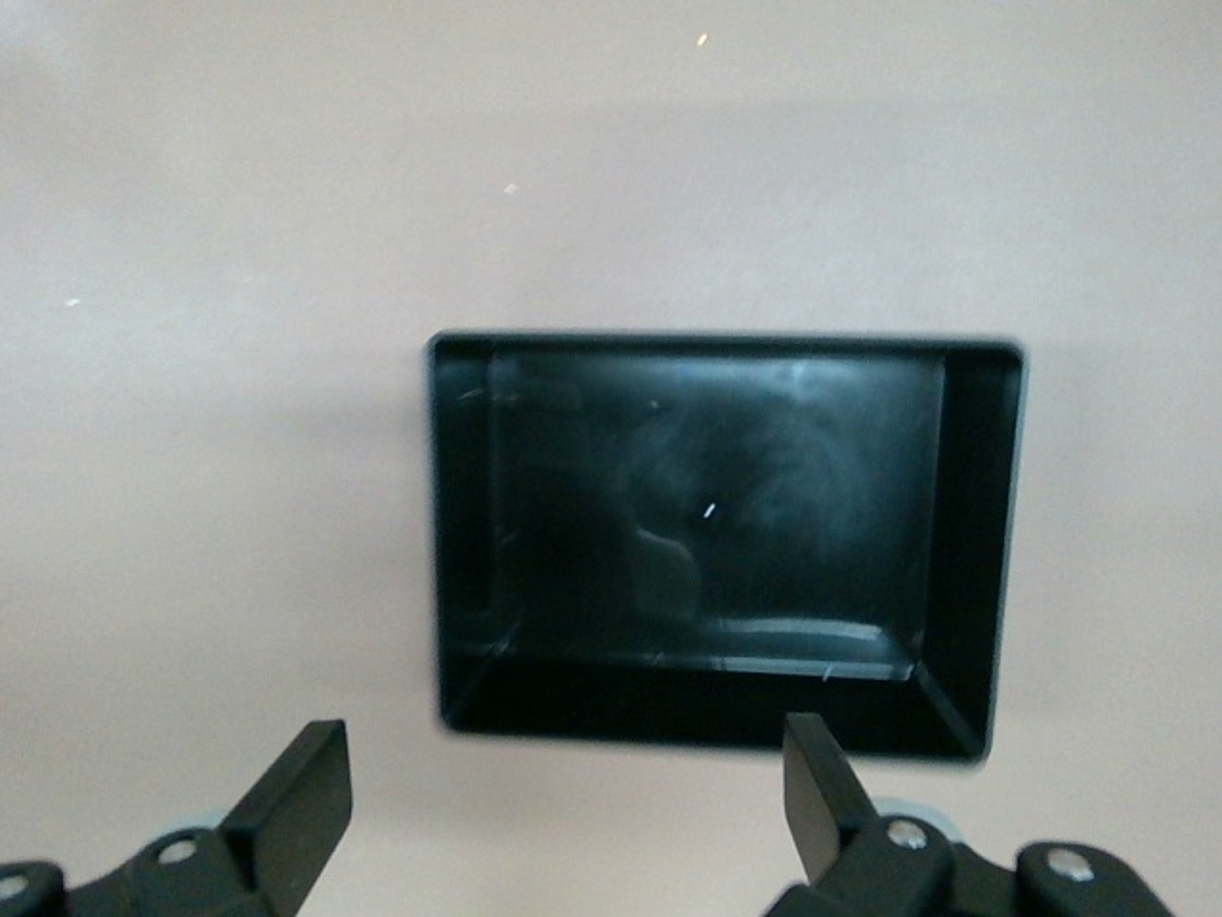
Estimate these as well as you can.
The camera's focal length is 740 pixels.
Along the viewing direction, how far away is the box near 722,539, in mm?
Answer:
508 mm
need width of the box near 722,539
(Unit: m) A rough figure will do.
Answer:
0.34 m
